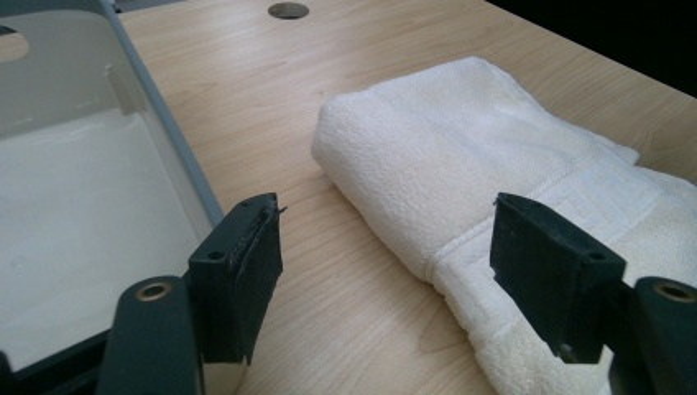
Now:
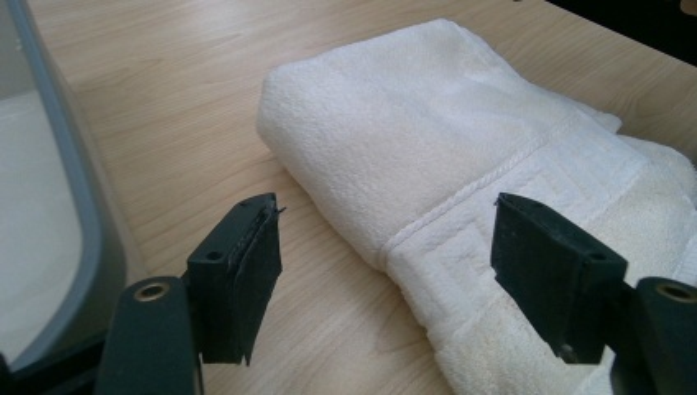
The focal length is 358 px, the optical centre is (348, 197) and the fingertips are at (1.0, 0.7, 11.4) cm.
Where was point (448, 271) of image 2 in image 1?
[489, 280]
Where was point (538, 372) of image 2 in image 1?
[569, 370]
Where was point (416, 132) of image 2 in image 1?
[459, 159]
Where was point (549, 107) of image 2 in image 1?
[573, 140]
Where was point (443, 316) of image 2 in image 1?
[485, 319]
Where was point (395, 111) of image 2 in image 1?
[439, 140]
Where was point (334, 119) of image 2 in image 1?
[387, 146]
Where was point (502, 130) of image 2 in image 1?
[532, 160]
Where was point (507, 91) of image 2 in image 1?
[534, 124]
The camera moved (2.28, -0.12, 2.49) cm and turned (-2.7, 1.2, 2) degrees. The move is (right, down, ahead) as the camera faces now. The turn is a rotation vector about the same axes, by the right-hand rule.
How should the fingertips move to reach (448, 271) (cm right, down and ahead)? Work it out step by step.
Match in image 1: (489, 280)
Lens distortion: small
Without the rotation = (489, 280) rotated by (2.7, -1.2, -2) degrees = (482, 257)
Disparity in x = 482 - 448 = 34 px
Pixels from centre = 482 - 348 = 134 px
Depth = (focal length × move right - pixels from centre × move ahead) / disparity = (358 × 2.28 - 134 × 2.49) / 34 = (816.24 - 333.66) / 34 = 482.58 / 34 = 14.2 cm
Right of the camera = (x - centre x) × depth / focal length = (448 - 348) × 14.2 / 358 = 4.0 cm
Down from the camera = (y - centre y) × depth / focal length = (271 - 197) × 14.2 / 358 = 2.9 cm
Offset = (right, down, depth) - fingertips = (4.0, 2.9, 14.2) - (1.0, 0.7, 11.4) = (3.0, 2.2, 2.8) cm
Between the fingers? no
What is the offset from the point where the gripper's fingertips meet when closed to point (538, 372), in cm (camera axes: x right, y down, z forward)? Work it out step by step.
Match in image 1: (569, 370)
Lens distortion: small
Without the rotation = (569, 370) rotated by (2.7, -1.2, -2) degrees = (560, 340)
Disparity in y = 340 - 372 = -32 px
Pixels from centre = 340 - 197 = 143 px
Depth = (focal length × move down - pixels from centre × move ahead) / disparity = (358 × (-0.12) - 143 × 2.49) / (-32) = (-42.96 - 356.07) / (-32) = -399.03 / (-32) = 12.5 cm
Right of the camera = (x - centre x) × depth / focal length = (538 - 348) × 12.5 / 358 = 6.6 cm
Down from the camera = (y - centre y) × depth / focal length = (372 - 197) × 12.5 / 358 = 6.1 cm
Offset = (right, down, depth) - fingertips = (6.6, 6.1, 12.5) - (1.0, 0.7, 11.4) = (5.6, 5.4, 1.1) cm
Between the fingers? no
